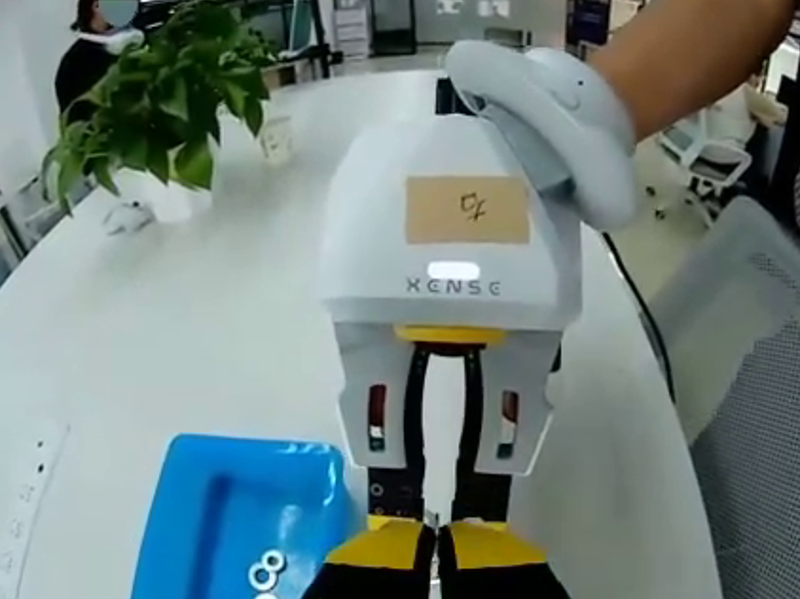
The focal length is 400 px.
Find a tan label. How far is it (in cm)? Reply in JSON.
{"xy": [452, 209], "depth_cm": 7.9}
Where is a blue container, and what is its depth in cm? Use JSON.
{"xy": [237, 501], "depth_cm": 24.1}
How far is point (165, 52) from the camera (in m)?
0.360
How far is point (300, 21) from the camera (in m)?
1.176
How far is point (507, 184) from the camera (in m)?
0.079
